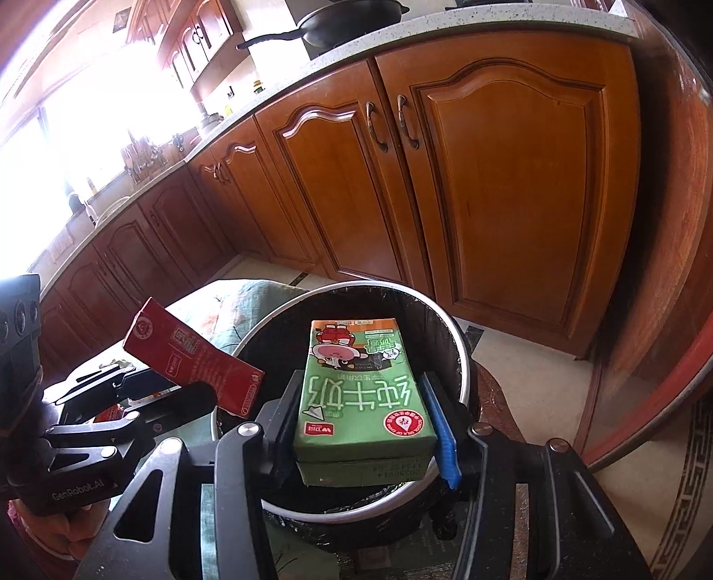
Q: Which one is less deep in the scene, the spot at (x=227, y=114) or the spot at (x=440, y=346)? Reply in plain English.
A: From the camera's viewpoint, the closer of the spot at (x=227, y=114) and the spot at (x=440, y=346) is the spot at (x=440, y=346).
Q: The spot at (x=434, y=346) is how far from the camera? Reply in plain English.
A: The range from the camera to the spot at (x=434, y=346) is 221 millimetres.
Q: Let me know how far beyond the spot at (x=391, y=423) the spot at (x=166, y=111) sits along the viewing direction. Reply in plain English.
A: The distance from the camera to the spot at (x=166, y=111) exceeds that to the spot at (x=391, y=423) by 1102 millimetres.
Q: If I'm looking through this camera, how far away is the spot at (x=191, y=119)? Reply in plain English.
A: As far as I can tell, the spot at (x=191, y=119) is 1345 millimetres from the camera.
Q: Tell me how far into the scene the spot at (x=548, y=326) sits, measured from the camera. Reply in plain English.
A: The distance between the camera and the spot at (x=548, y=326) comes out to 541 millimetres.
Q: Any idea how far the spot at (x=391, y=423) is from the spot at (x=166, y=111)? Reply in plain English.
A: Measured in 3D, the distance from the spot at (x=391, y=423) to the spot at (x=166, y=111) is 2270 millimetres.
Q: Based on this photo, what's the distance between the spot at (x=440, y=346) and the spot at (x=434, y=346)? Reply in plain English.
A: The spot at (x=434, y=346) lies at a distance from the spot at (x=440, y=346) of about 12 millimetres.
